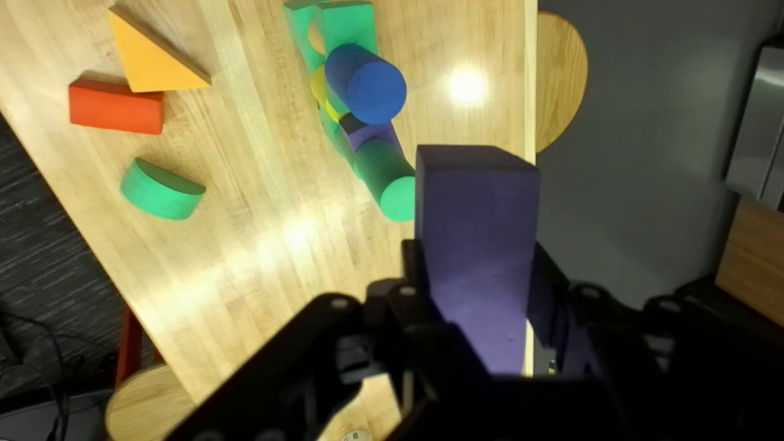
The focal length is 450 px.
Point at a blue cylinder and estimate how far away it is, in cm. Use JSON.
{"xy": [365, 80], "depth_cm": 26.5}
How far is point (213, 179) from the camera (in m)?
0.53
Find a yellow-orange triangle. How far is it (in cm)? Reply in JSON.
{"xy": [159, 71], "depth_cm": 42.7}
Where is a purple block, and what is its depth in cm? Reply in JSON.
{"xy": [358, 132], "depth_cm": 36.1}
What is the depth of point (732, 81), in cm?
157.5
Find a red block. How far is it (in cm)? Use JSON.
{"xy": [107, 108], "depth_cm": 42.5}
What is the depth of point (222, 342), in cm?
64.4
